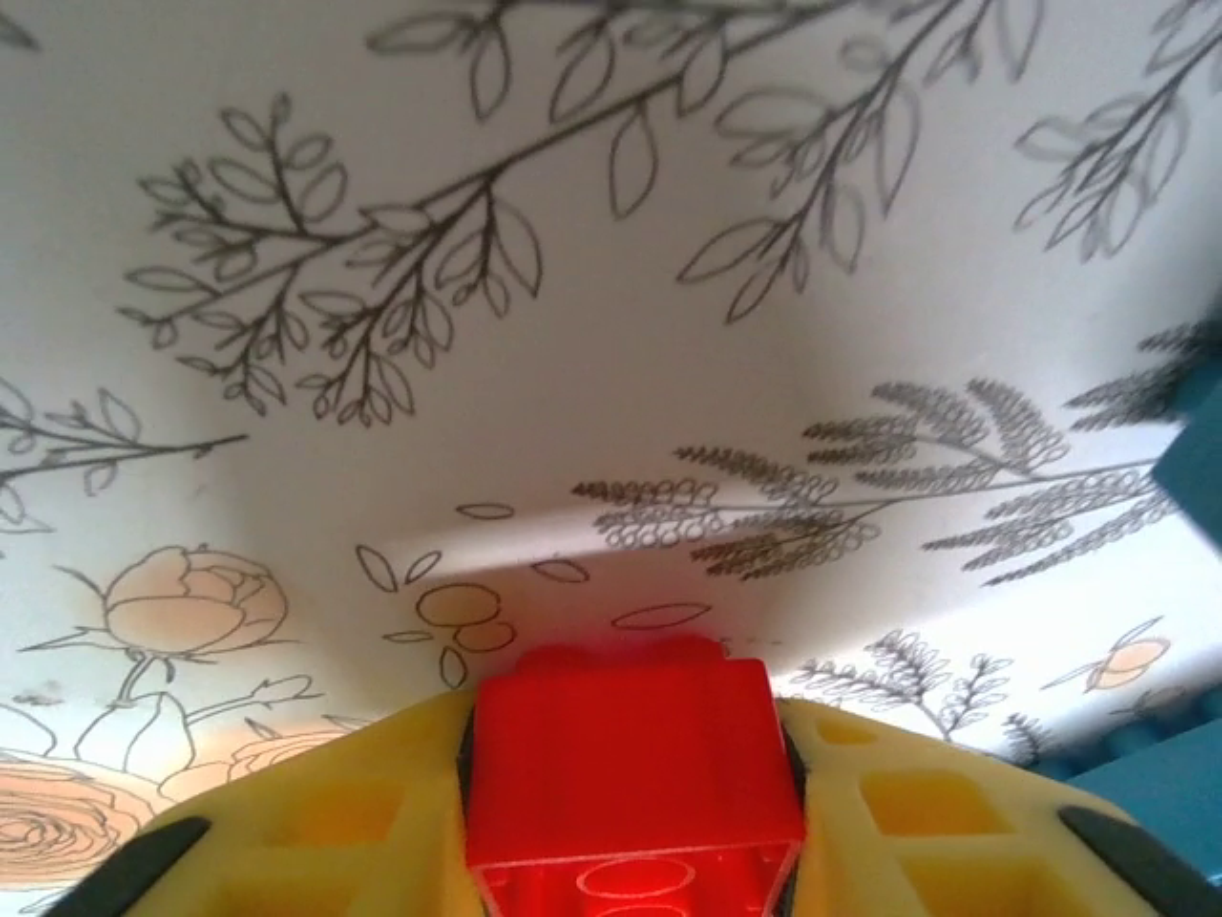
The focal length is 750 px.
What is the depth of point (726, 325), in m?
0.06
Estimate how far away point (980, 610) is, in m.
0.10
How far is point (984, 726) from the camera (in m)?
0.12
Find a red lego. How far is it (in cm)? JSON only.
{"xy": [634, 791], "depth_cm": 7.4}
